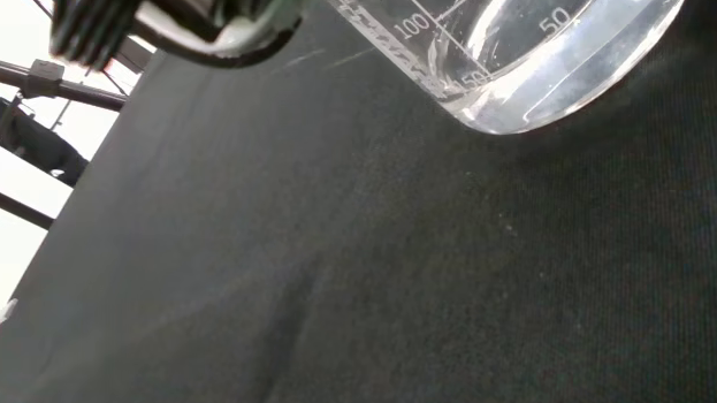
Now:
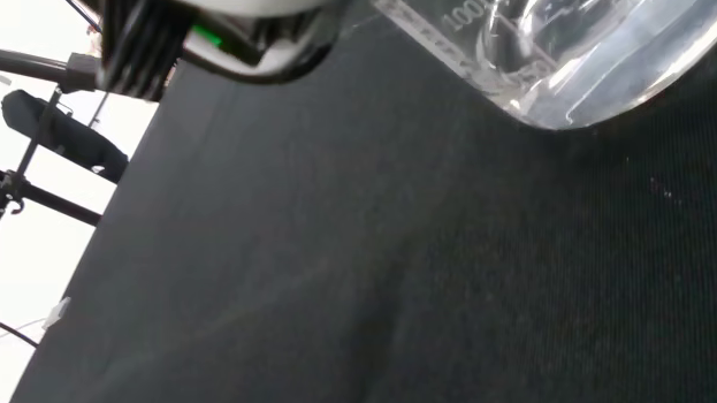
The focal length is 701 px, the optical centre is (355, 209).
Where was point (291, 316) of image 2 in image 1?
[216, 320]
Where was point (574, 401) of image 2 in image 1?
[422, 392]
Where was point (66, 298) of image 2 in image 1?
[13, 300]
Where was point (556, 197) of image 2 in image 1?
[433, 225]
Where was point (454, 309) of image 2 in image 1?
[346, 316]
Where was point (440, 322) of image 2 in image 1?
[334, 328]
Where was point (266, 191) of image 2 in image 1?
[207, 205]
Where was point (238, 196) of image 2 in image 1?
[183, 208]
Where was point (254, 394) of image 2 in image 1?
[177, 390]
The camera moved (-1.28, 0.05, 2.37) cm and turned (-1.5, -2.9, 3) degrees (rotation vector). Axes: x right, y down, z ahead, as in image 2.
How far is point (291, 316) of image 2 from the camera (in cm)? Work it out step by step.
In image 1: (216, 320)
Lens distortion: small
Corrected for the turn = (216, 320) rotated by (1.5, 2.9, -3) degrees = (258, 307)
Disparity in x = 258 - 291 = -33 px
Pixels from centre = 258 - 355 = -97 px
Depth = (focal length * move right - pixels from centre * move ahead) / disparity = (701 * (-1.28) - (-97) * 2.37) / (-33) = (-897.28 - (-229.89)) / (-33) = -667.39 / (-33) = 20.2 cm
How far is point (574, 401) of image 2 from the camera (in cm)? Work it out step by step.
In image 1: (422, 392)
Lens distortion: small
Corrected for the turn = (422, 392) rotated by (1.5, 2.9, -3) degrees = (466, 369)
Disparity in x = 466 - 574 = -108 px
Pixels from centre = 466 - 355 = 111 px
Depth = (focal length * move right - pixels from centre * move ahead) / disparity = (701 * (-1.28) - 111 * 2.37) / (-108) = (-897.28 - 263.07) / (-108) = -1160.35 / (-108) = 10.7 cm
